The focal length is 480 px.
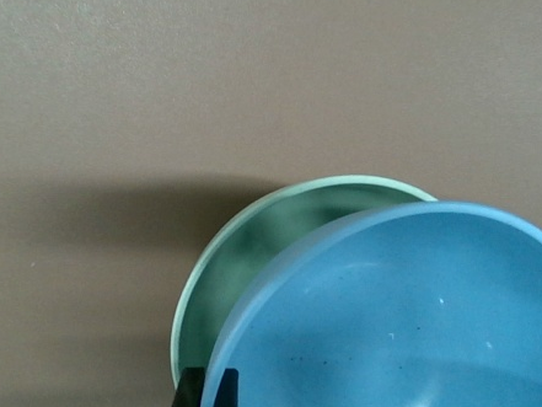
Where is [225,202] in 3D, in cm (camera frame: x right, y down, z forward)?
(-2.1, 0.0, 21.2)

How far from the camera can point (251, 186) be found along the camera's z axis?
0.214 m

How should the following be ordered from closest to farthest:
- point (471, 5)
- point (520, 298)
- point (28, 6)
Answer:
point (520, 298)
point (28, 6)
point (471, 5)

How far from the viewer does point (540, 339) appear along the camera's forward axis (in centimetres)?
15.5

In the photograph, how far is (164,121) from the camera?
0.657 ft

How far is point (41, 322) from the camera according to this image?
207mm

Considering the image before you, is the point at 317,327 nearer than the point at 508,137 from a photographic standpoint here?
Yes

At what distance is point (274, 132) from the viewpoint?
21.1 centimetres

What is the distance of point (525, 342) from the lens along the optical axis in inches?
6.22

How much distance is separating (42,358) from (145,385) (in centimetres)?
5.0

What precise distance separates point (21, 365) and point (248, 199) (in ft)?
0.427

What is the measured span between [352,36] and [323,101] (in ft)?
0.097

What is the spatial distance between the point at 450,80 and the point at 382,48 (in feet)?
0.118

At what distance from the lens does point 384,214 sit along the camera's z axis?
0.127 metres

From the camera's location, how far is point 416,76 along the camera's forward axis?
0.219 m

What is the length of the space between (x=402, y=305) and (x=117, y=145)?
129 mm

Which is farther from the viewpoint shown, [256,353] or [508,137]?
[508,137]

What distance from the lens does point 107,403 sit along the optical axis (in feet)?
0.729

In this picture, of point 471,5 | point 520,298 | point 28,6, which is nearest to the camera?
point 520,298

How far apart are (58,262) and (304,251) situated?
0.419 ft

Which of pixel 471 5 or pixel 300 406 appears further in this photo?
pixel 471 5

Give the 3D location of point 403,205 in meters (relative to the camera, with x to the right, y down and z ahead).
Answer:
(0.035, 0.001, 0.128)

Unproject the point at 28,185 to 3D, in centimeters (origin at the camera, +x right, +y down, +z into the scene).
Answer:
(-10.2, -0.8, 19.3)
